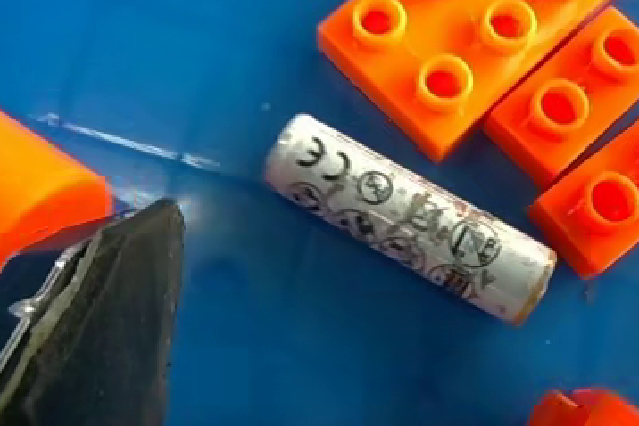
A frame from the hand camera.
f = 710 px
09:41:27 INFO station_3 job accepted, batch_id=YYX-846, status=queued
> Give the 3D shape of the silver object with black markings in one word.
Cylinder
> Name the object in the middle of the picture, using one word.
Battery
> What depth does the camera see the battery near (411, 220) at?
Around 11.5 cm.
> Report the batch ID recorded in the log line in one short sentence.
The batch ID is YYX-846.
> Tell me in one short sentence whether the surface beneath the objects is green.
No, the surface is blue.
